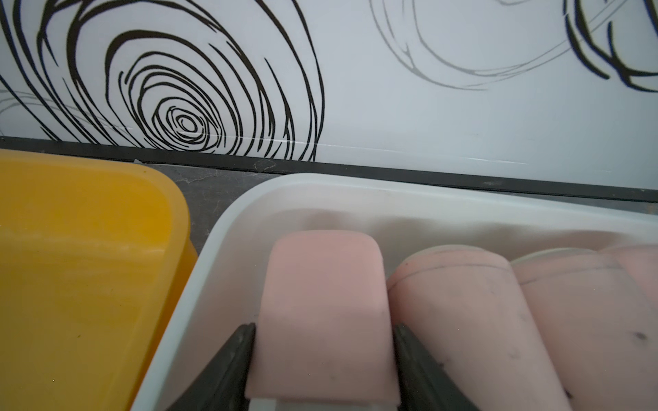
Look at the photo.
Input: After exchanging the two side halves of this picture, would the left half contain the part of the white tray at pixel (220, 249)?
A: no
B: yes
Output: A
Input: Want the white tray at pixel (220, 249) closer to the image centre? Push it from which side, right or left?
A: left
B: right
Output: A
